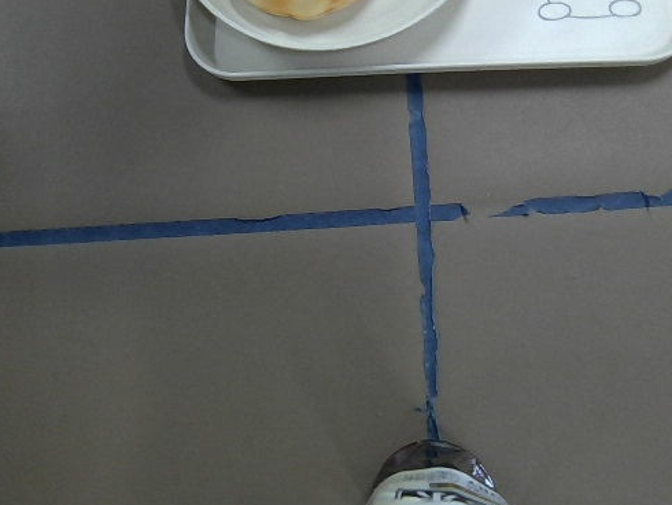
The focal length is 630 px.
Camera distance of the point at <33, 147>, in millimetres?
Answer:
Maybe 413 mm.
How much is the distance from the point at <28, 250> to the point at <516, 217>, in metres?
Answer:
Approximately 0.297 m.
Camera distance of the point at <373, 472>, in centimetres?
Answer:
About 34.5 cm.
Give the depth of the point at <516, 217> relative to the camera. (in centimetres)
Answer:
36.2 cm.
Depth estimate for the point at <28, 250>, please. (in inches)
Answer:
Close to 15.7 in.
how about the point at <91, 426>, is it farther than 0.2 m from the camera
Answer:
Yes.
